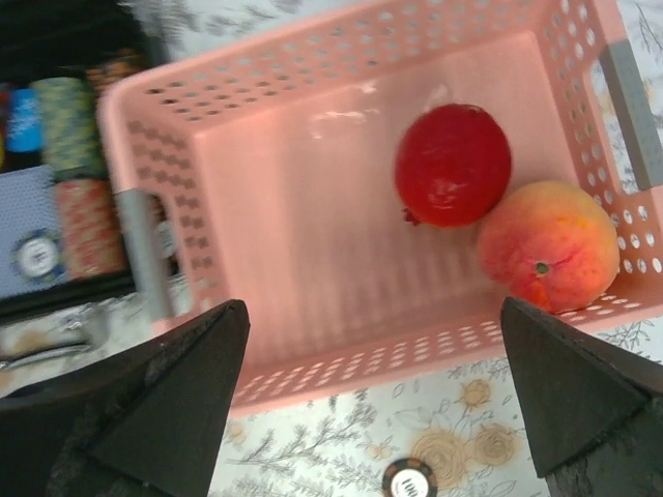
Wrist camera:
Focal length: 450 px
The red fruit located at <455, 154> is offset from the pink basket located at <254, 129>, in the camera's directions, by 13.7cm to the right, 3.9cm down and 8.8cm back.
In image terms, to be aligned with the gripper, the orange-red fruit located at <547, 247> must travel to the left.
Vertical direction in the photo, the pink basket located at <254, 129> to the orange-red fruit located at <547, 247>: down.
